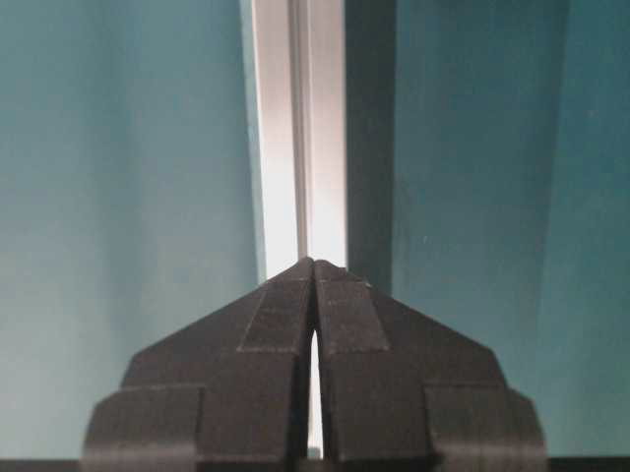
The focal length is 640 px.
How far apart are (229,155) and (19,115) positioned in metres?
0.088

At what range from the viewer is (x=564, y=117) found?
0.260 metres

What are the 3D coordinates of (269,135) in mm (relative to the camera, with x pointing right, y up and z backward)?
(-13, 36, -206)

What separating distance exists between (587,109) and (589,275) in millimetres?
74

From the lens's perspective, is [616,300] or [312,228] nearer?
[312,228]

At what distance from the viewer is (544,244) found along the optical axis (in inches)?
11.05

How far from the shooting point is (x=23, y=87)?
0.856 feet

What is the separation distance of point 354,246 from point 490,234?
0.195ft

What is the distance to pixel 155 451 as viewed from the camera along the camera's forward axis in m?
0.067

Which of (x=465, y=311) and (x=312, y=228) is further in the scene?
(x=465, y=311)

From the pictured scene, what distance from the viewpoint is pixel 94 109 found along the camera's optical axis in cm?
26.5

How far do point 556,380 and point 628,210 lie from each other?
8.8cm

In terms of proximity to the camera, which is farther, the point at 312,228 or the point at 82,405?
the point at 82,405

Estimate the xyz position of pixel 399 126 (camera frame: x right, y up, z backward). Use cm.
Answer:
(3.6, 4.9, -26.5)

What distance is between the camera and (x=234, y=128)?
0.875 feet

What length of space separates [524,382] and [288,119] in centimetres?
18.4

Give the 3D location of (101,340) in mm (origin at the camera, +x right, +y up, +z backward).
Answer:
(-100, -46, -305)

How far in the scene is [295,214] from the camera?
0.216 meters

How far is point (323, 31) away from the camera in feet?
0.646

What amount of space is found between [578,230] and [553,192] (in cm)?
2.1

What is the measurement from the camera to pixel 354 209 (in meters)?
0.278
